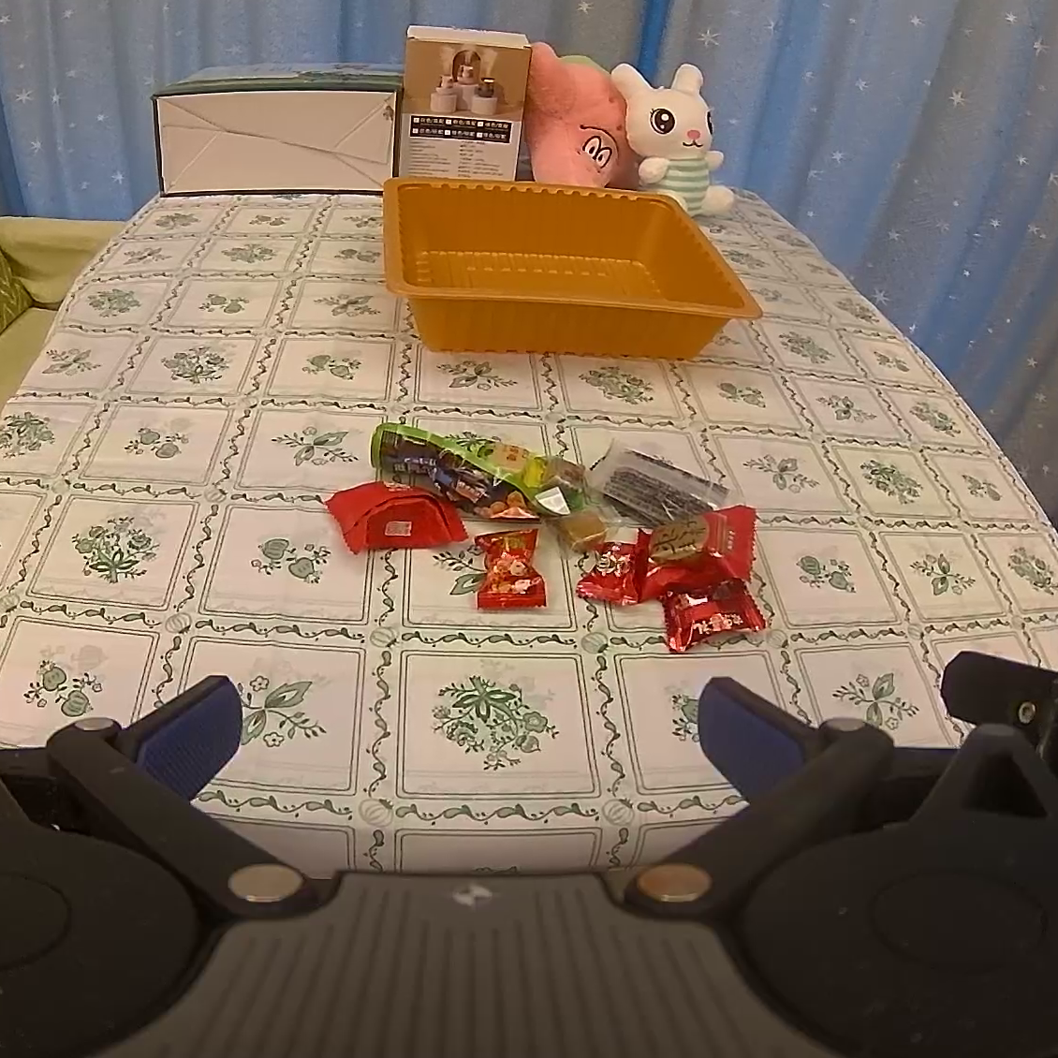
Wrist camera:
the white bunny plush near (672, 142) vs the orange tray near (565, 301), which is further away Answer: The white bunny plush lies farther out.
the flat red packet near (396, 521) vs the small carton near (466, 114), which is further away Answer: The small carton lies farther out.
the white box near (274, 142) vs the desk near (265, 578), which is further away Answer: The white box lies farther out.
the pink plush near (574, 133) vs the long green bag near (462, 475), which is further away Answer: The pink plush lies farther out.
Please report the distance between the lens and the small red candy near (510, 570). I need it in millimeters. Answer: It's roughly 340 millimeters from the lens.
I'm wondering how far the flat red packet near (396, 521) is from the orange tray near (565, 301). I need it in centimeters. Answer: Looks like 19.7 centimeters.
